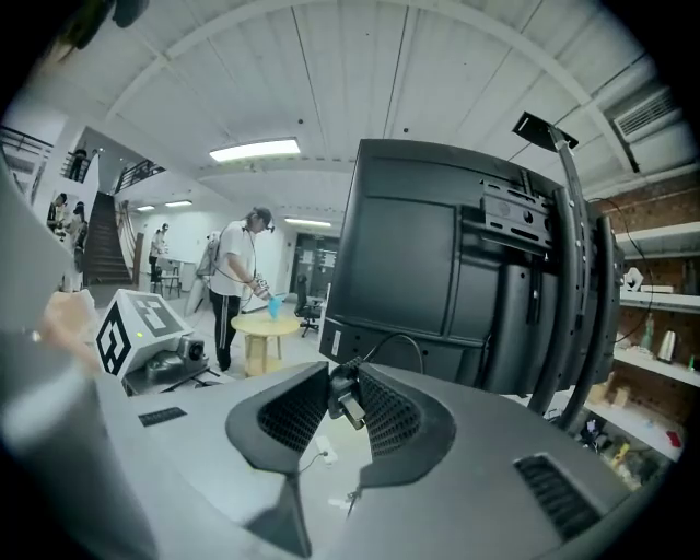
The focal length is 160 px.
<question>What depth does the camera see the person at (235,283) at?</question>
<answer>51.5 inches.</answer>
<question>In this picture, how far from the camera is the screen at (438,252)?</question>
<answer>14.2 inches.</answer>
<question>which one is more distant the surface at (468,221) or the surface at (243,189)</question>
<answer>The surface at (243,189).</answer>
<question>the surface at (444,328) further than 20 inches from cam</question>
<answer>No.</answer>
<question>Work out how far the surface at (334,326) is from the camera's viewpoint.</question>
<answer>16.0 inches.</answer>
